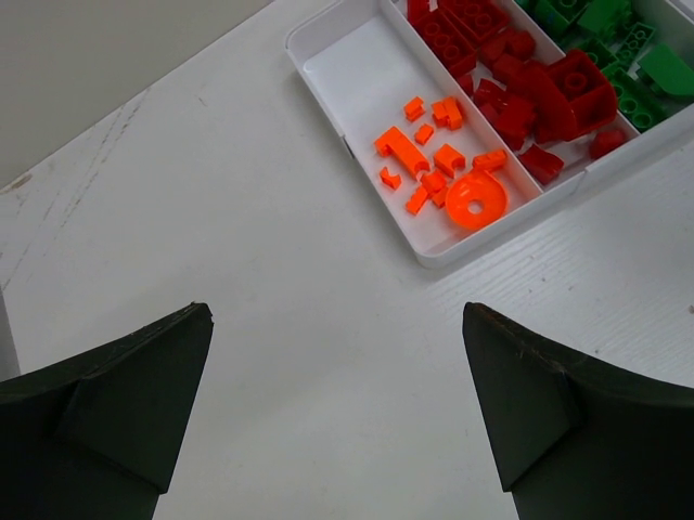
[INFO] distance between point x=214, y=470 and point x=343, y=111 (cm): 33.9
[INFO] distance between point x=358, y=79 and point x=39, y=192 (cm): 38.2
[INFO] distance between point x=180, y=220 and point x=453, y=86 (cm): 28.6
[INFO] depth offset point x=358, y=79 relative to point x=453, y=86 (cm): 5.5
